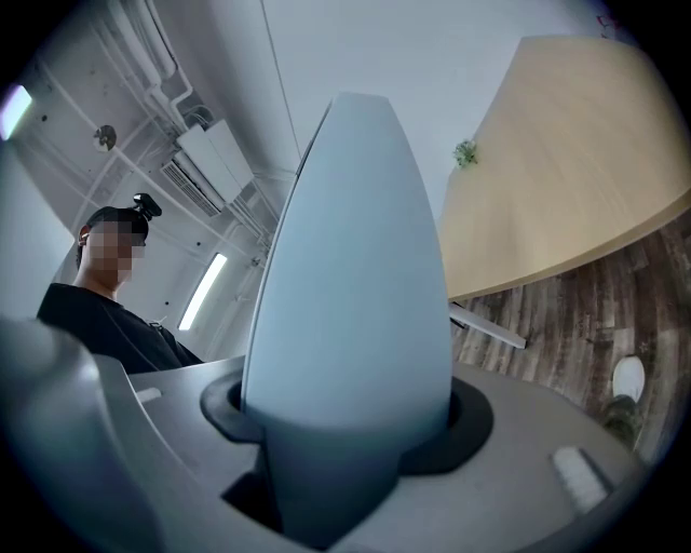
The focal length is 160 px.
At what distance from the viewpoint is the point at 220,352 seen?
10.956ft

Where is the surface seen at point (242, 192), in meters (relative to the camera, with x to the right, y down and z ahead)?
(-1.815, -1.442, 2.454)

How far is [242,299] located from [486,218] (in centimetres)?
419.9

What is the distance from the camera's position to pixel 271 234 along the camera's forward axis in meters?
3.687

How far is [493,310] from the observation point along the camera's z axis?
114.2 cm

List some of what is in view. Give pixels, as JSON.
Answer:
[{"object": "panel", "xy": [351, 282]}, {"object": "table", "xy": [560, 174]}]

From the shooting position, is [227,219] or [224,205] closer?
[224,205]

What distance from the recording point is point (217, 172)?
1.532m

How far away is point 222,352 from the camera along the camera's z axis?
3.341 m

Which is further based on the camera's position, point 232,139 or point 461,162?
point 232,139

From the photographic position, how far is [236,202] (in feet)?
7.835

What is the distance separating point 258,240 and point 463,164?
368.9cm

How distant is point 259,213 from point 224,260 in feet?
4.419

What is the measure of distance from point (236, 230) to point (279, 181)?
1.262m

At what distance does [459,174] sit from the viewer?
0.830 metres

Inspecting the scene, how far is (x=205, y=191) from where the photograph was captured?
1575mm

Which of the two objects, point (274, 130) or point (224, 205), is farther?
point (224, 205)

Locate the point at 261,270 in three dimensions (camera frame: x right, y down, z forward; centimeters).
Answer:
(-204.1, -8.0, 377.9)
